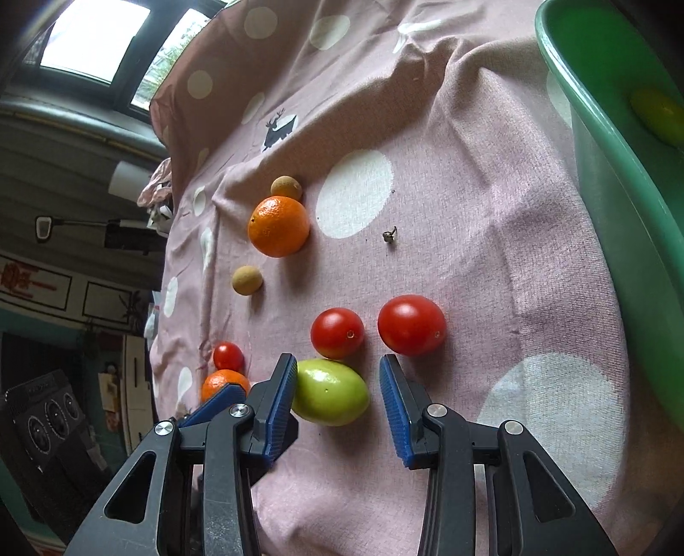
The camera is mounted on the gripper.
> Which is nearer in depth, the small red tomato located at x=411, y=325 or the large orange located at x=278, y=224?
(A) the small red tomato (B) the large orange
A
> What does the small red tomato located at x=411, y=325 measure across?
(A) 14.1 cm (B) 6.5 cm (C) 31.0 cm (D) 3.0 cm
D
> How far from the large orange located at x=278, y=224 is the small red tomato located at x=411, y=325?
(A) 11.1 cm (B) 6.1 cm (C) 3.3 cm
A
